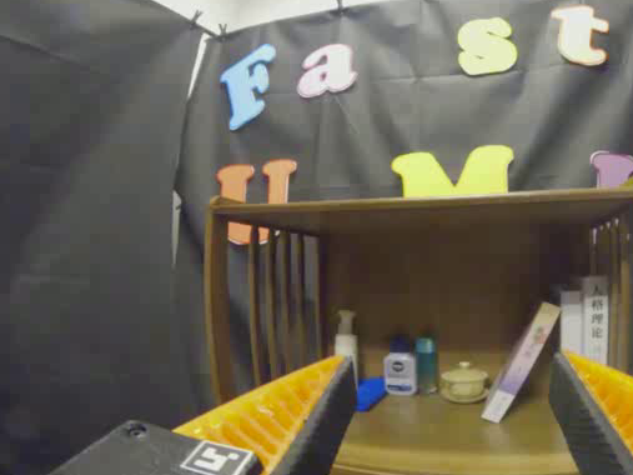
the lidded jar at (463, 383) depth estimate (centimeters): 61.6
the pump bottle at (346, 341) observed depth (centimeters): 75.6
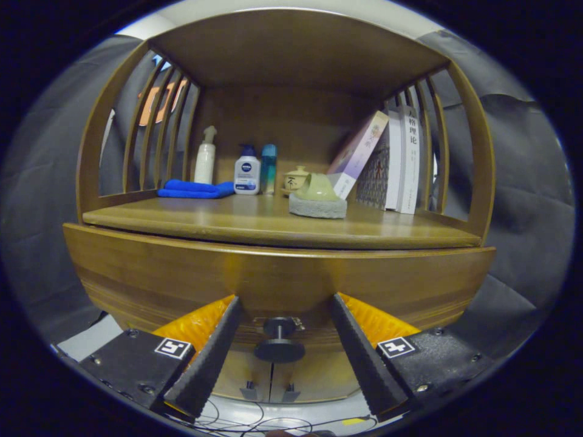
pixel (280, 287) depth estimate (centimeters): 13.7
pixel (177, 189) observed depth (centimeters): 37.4
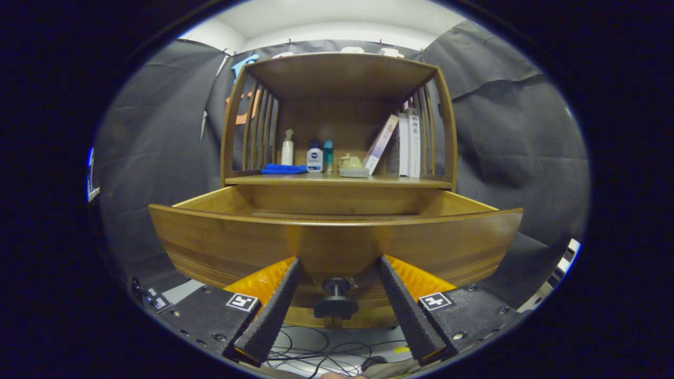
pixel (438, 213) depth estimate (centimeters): 33.9
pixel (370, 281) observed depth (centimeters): 14.9
